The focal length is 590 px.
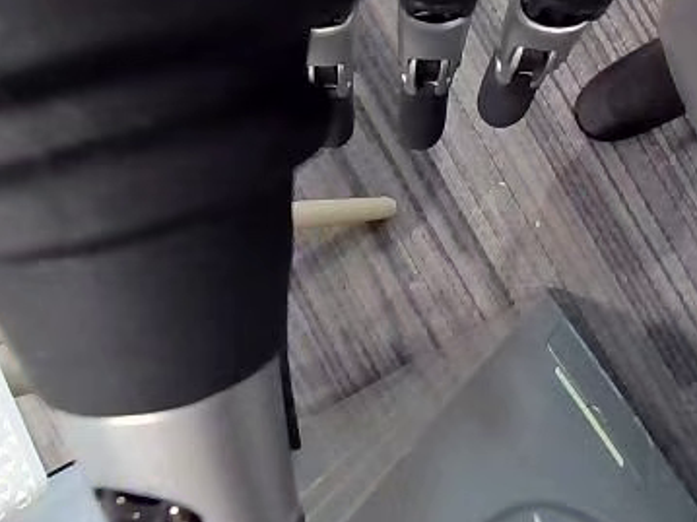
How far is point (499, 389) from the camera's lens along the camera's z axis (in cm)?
38.8

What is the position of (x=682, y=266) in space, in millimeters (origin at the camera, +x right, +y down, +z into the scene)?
(307, 5, 554)

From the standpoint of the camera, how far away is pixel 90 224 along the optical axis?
44 mm

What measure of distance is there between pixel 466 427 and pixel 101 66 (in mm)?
311

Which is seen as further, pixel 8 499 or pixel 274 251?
pixel 8 499

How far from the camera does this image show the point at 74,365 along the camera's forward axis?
5.0 centimetres

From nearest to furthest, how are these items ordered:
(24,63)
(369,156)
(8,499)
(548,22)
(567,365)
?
1. (24,63)
2. (548,22)
3. (8,499)
4. (567,365)
5. (369,156)

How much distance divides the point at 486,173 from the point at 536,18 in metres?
0.497

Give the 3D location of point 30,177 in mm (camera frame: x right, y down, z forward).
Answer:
(-23, -6, 43)

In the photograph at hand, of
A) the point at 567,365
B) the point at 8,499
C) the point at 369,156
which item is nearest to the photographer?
the point at 8,499

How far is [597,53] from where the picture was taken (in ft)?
1.848

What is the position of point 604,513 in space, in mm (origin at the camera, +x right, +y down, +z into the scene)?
(171, 169, 396)

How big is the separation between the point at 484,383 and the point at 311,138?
1.132 ft

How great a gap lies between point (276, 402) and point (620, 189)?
579 millimetres

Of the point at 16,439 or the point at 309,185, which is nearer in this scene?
the point at 16,439

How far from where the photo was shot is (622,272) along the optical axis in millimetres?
577

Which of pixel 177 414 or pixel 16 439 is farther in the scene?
pixel 16 439

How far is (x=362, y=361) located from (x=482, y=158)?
279 mm

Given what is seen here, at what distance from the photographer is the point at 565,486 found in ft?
1.219

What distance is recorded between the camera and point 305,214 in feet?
1.836

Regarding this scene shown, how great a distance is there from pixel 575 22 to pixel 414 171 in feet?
1.712

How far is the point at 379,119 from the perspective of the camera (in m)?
0.667

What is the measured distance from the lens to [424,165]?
65.2cm
